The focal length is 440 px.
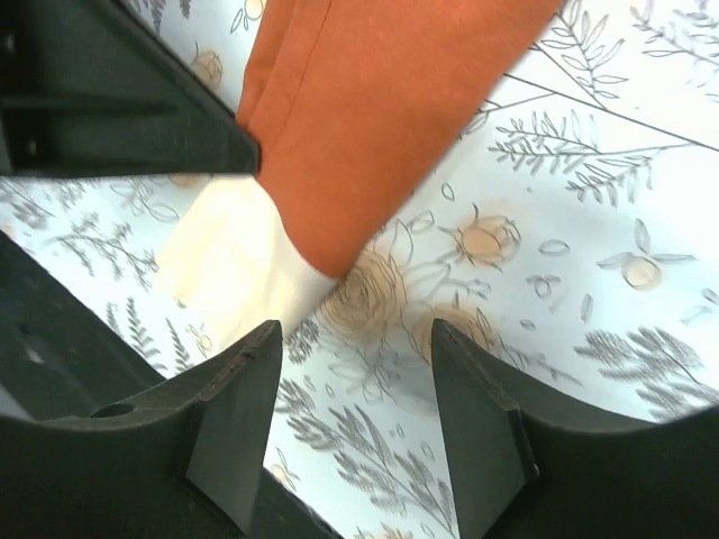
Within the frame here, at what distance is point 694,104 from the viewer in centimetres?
12.0

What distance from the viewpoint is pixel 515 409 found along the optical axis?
7.6 cm

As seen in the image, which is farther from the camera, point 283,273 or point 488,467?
point 283,273

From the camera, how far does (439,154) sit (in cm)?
14.7

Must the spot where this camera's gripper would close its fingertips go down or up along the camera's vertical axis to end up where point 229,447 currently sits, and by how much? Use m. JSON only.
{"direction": "down", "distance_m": 0.017}

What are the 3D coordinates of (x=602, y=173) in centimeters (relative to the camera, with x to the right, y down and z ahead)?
(7.3, -3.0, 13.2)

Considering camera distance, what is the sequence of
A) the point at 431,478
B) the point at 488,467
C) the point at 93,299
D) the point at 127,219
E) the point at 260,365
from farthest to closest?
the point at 93,299, the point at 127,219, the point at 431,478, the point at 260,365, the point at 488,467

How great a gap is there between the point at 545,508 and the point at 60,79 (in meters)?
0.17

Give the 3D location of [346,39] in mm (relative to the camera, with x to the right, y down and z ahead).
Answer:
(-4, -79, 147)

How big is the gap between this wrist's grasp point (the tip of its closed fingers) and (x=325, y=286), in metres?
0.03

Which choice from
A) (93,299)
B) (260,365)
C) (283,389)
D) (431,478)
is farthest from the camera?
(93,299)

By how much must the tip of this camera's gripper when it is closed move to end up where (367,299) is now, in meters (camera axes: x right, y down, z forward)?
(0.005, -0.009, 0.026)

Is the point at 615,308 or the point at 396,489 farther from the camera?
the point at 396,489

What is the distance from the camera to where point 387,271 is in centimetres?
17.0

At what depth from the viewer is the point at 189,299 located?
0.711 feet

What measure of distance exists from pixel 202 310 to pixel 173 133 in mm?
90

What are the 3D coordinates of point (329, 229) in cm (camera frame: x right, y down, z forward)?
(-1.1, -1.6, 15.9)

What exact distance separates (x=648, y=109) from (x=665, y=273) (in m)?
0.05

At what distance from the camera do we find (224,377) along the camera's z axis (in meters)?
0.09

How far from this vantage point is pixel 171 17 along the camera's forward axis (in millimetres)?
193

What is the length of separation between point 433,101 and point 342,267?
0.07 m

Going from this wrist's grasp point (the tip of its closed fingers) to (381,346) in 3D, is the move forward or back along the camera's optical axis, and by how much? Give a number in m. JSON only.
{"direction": "forward", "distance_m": 0.027}

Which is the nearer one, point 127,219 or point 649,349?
point 649,349

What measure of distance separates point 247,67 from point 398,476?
0.577 feet

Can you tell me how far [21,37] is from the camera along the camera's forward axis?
0.429 feet

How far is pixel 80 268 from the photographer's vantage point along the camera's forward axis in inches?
10.09

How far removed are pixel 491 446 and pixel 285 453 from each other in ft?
0.50
